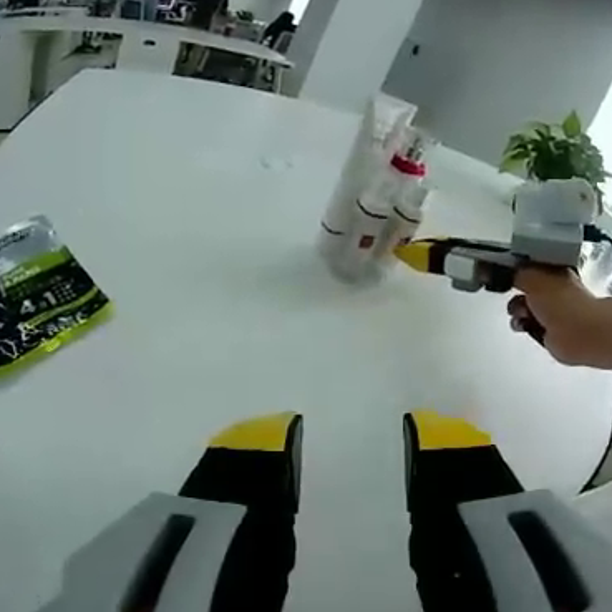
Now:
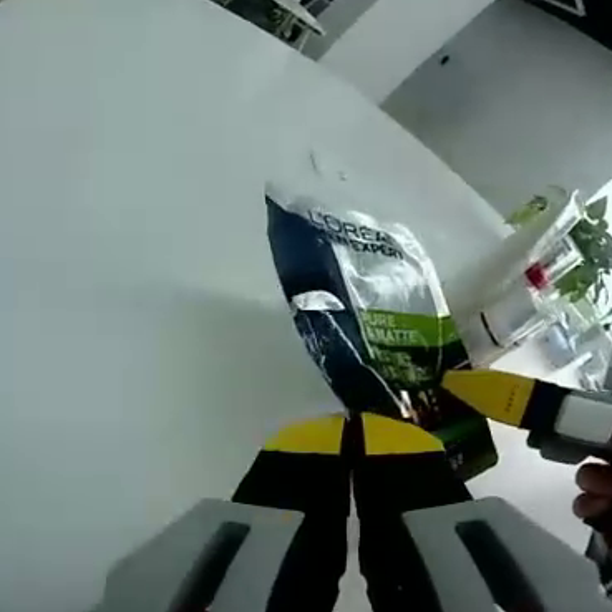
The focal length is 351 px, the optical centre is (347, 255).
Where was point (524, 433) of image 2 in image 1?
[503, 318]
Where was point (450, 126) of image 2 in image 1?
[444, 107]
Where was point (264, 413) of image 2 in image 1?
[217, 282]
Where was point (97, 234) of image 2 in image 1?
[122, 219]
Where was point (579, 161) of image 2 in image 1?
[569, 94]
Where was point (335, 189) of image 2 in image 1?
[287, 174]
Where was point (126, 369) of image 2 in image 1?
[139, 266]
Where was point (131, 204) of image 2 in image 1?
[140, 205]
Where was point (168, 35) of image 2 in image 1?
[146, 113]
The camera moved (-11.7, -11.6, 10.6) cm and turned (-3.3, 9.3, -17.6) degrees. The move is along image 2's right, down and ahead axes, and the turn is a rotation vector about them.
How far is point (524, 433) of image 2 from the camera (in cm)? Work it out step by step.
Same point in image 1: (503, 318)
Lens distortion: too large to triangulate
Depth by eye ≈ 35.7 cm
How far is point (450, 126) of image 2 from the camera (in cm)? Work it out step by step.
Same point in image 1: (444, 107)
Lens distortion: too large to triangulate
Depth by eye ≈ 294.7 cm
